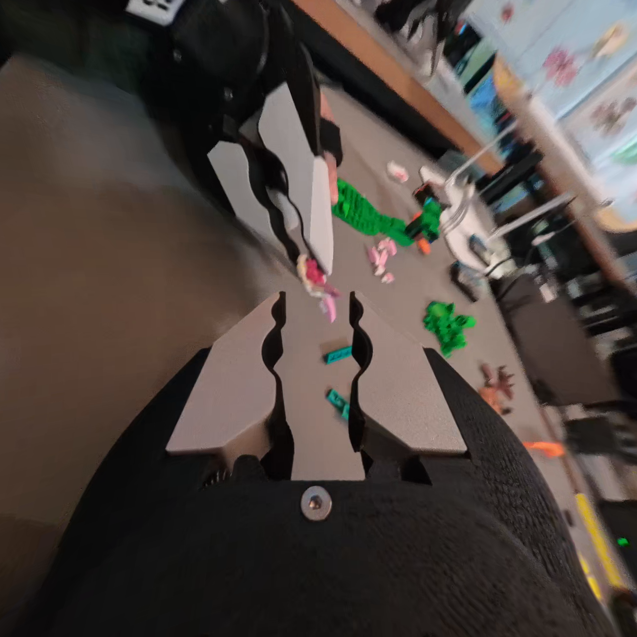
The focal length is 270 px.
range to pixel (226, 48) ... 14 cm
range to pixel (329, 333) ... 22 cm
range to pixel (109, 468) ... 6 cm
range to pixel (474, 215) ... 58 cm
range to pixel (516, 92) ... 36 cm
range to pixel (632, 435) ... 39 cm
